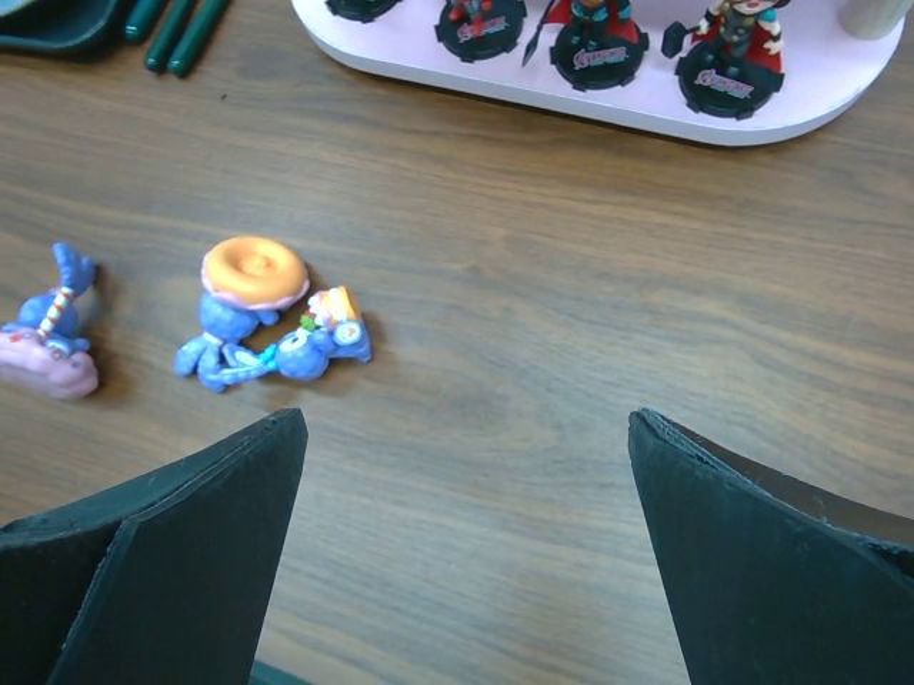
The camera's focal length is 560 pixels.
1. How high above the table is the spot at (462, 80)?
Approx. 1.0 in
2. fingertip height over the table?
Approx. 7.0 in
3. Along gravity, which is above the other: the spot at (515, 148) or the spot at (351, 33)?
The spot at (351, 33)
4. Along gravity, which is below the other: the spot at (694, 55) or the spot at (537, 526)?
The spot at (537, 526)
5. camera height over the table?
Approx. 12.8 in
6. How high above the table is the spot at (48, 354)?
Approx. 1.9 in
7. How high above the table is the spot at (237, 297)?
Approx. 1.7 in
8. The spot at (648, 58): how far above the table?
Approx. 1.2 in
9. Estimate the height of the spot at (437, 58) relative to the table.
Approx. 1.1 in
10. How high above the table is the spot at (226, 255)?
Approx. 1.5 in
